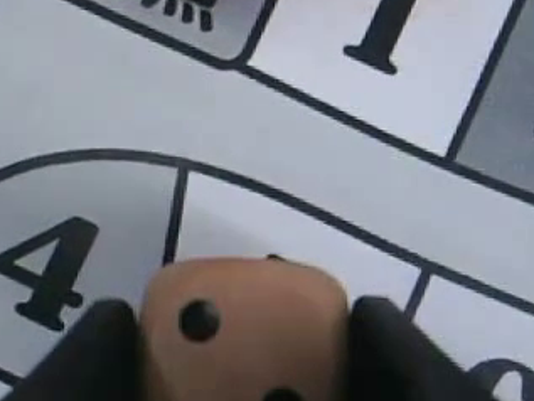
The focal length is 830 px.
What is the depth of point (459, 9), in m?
0.174
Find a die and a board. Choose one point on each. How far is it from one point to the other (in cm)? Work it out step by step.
Die: at (243, 336), depth ≈ 10.9 cm
Board: at (460, 91), depth ≈ 17.3 cm
Difference in the image plane ≈ 6.1 cm
Depth difference = 17.3 - 10.9 = 6.4 cm
Straight-line distance = sqrt(difference in the image plane^2 + depth difference^2) = sqrt(6.1^2 + 6.4^2) = 8.8 cm
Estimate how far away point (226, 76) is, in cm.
17.4
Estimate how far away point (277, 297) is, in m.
0.110
